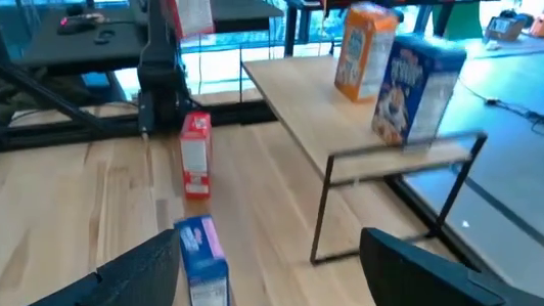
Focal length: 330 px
Does the blue cereal box at 425,59 come after or before the image centre in a left-to-right scan?
Answer:
After
One statement says the blue cereal box at 425,59 is right of the image centre; another says it is left. Which should be rejected, the first or the second?
Answer:
The second
